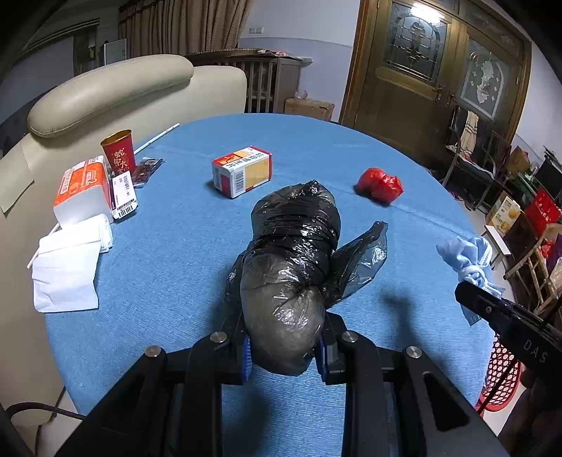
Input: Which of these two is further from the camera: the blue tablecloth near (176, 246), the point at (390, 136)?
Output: The point at (390, 136)
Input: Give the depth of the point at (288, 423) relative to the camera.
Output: Approx. 12.6 cm
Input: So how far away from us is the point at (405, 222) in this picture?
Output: Approx. 30.7 cm
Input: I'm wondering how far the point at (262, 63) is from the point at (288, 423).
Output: Approx. 222.0 cm
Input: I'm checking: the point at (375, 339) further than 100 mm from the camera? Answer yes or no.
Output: Yes
